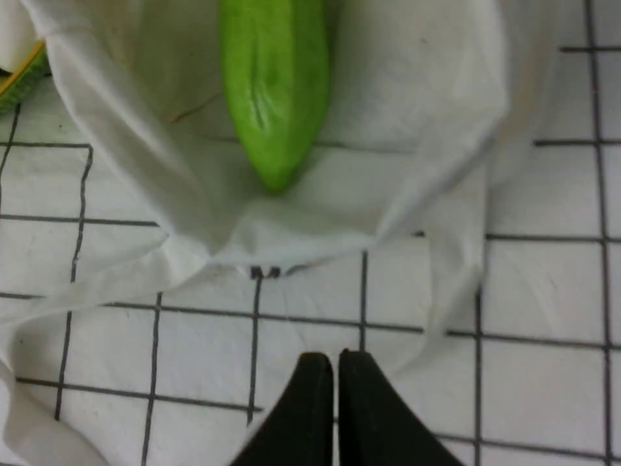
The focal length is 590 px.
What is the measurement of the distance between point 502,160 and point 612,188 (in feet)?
0.176

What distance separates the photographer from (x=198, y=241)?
0.765ft

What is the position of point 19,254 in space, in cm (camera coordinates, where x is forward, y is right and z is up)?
(31.1, -15.5, -1.1)

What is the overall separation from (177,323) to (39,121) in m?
0.137

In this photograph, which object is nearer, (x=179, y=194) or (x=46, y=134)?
(x=179, y=194)

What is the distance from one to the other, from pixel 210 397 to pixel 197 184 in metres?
0.108

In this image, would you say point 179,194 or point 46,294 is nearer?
point 179,194

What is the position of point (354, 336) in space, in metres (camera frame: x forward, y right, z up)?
(0.275, 0.020, -0.048)

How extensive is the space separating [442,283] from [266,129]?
10.5cm

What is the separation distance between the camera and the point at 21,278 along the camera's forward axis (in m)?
0.307

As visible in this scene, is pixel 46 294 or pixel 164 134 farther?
pixel 46 294

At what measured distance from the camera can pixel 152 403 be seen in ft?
0.940

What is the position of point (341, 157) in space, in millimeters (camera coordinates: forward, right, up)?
(278, 15, 36)

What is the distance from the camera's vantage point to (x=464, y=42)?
27.0 centimetres

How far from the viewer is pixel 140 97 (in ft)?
0.736

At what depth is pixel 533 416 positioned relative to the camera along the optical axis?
0.094 meters

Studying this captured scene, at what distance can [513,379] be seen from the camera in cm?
11.0

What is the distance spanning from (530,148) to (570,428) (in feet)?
0.641

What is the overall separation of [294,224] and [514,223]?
0.340ft

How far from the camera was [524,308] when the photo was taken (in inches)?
10.37

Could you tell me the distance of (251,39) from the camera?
25.4 cm
